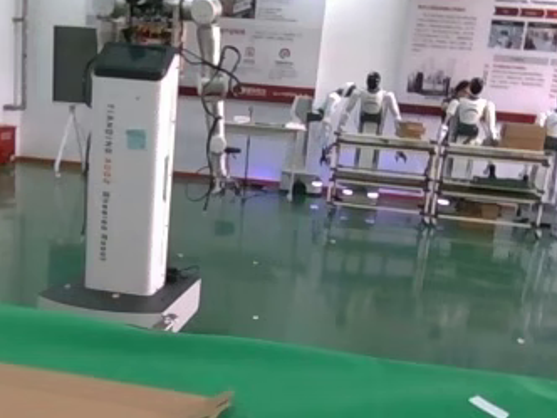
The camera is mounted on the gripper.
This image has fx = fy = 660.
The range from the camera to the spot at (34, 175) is 6.61 m.
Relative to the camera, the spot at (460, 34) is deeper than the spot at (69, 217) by 1.35 m.
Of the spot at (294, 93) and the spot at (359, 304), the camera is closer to the spot at (359, 304).
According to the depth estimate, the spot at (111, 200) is 2.50 m from the camera.
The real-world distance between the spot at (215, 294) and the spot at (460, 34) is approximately 4.07 m.
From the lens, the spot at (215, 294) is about 3.61 m away.
